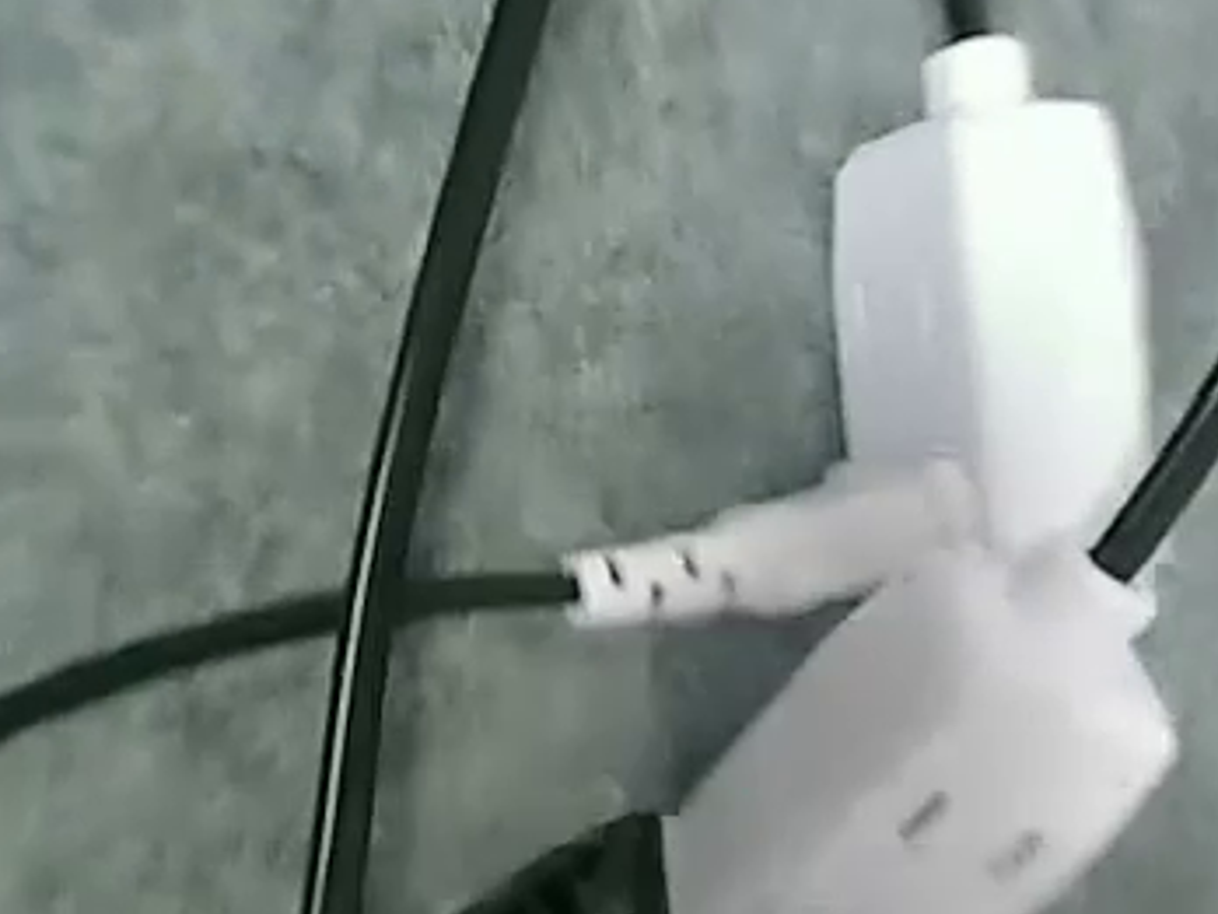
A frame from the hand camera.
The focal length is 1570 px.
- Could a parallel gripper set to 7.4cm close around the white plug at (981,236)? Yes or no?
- Yes.
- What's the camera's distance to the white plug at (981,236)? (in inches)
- 5.9in.
